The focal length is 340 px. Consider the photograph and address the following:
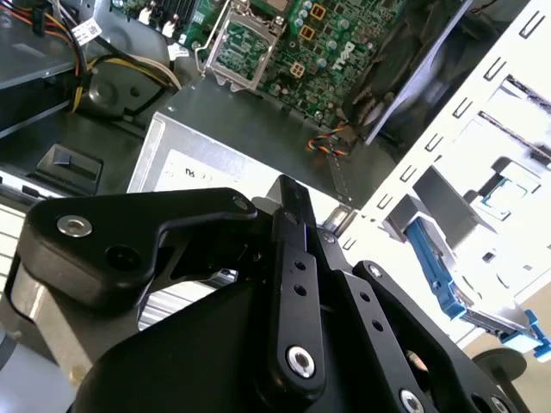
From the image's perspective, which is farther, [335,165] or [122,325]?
[335,165]

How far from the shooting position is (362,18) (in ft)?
0.97

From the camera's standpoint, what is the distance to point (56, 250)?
2.48 inches

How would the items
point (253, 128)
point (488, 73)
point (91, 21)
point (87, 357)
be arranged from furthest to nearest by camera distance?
point (91, 21) → point (253, 128) → point (488, 73) → point (87, 357)

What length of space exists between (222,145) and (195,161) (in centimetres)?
2.0

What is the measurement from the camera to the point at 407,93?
0.628 ft

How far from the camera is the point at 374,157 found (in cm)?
24.1

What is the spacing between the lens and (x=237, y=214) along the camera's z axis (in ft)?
0.34

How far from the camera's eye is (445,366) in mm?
83

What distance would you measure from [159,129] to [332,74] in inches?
7.39

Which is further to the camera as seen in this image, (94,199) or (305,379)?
(94,199)

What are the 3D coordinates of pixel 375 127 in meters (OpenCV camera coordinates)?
(0.060, -0.046, 0.201)

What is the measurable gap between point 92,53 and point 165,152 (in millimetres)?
176

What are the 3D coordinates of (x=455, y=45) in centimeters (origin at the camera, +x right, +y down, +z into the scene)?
(9.8, -8.7, 18.3)

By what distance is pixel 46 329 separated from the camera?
0.07 m

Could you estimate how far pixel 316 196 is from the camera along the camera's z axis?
22.6cm

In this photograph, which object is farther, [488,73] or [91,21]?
[91,21]

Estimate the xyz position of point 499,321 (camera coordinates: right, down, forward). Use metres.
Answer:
(0.196, 0.101, 0.294)

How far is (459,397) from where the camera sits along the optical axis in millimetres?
75

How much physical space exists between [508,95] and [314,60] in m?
0.20

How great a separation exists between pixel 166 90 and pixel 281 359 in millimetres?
333

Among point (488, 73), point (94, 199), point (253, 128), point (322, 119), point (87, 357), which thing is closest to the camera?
point (87, 357)

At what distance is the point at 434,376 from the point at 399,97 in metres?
0.15
